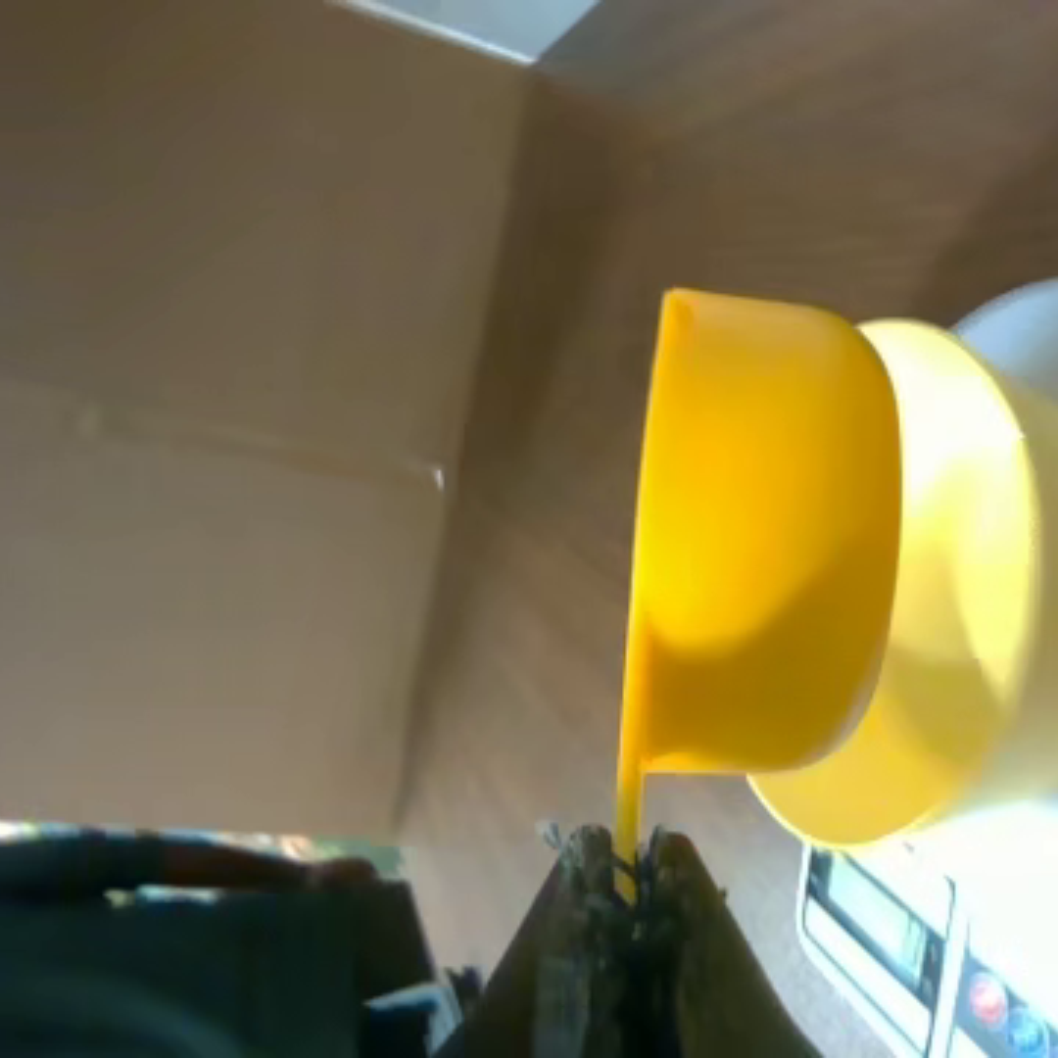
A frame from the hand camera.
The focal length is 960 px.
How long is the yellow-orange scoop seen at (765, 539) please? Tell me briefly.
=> About 56 mm.
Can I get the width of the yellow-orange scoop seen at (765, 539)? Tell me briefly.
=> Probably around 28 mm.
